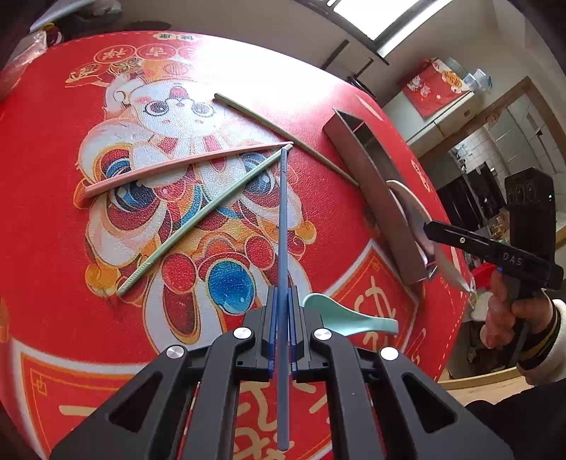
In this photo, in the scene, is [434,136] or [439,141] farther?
[439,141]

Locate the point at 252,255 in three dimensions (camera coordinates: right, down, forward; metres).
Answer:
(-0.022, 0.015, 0.166)

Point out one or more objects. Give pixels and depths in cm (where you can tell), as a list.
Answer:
- green chopstick (204,213): 15.3 cm
- pink chopstick (184,160): 16.1 cm
- steel tray (375,198): 27.3 cm
- blue chopstick (283,226)
- red mat (53,177)

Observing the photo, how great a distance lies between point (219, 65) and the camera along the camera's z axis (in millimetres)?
261

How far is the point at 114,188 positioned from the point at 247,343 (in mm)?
144

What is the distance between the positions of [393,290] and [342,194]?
0.139 m

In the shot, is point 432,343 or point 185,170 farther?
point 432,343

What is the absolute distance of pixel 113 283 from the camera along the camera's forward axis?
0.343ft

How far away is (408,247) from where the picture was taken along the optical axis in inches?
9.63

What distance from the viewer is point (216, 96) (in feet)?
0.722

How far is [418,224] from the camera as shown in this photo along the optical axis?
0.300m

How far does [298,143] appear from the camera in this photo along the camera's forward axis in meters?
0.258

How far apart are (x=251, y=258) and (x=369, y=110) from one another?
62.8 centimetres

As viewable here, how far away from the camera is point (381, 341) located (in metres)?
0.200

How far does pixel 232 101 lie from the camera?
0.738ft

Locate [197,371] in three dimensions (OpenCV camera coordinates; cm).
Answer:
(-3.0, 4.9, 6.3)

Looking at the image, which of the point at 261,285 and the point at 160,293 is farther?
the point at 261,285

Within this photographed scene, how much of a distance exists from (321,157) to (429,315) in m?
0.295
